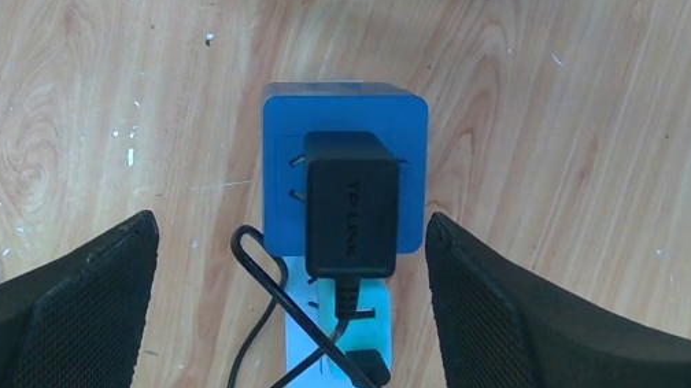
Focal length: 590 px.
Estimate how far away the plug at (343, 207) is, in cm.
16.7
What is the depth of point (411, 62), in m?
0.294
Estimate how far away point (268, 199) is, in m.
0.211
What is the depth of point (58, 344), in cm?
9.3
